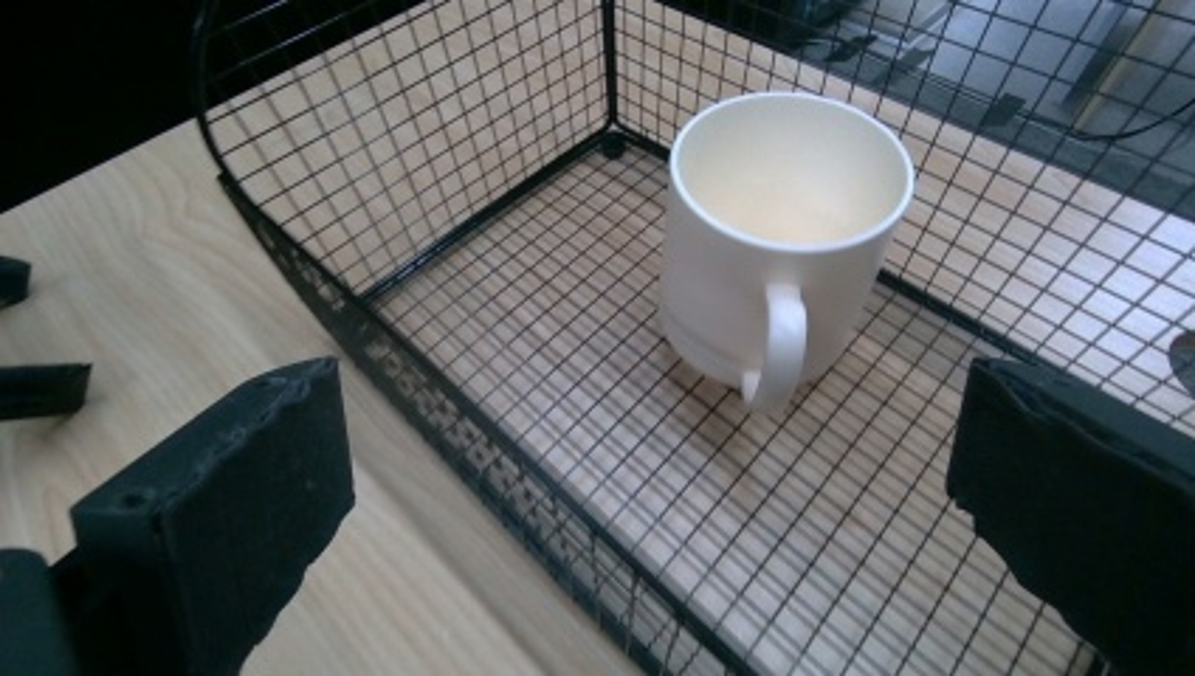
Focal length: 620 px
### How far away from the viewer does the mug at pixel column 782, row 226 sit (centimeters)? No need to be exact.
27 centimeters.

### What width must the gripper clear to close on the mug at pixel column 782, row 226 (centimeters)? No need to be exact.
7 centimeters.

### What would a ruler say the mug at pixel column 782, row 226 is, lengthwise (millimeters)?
114 millimeters.

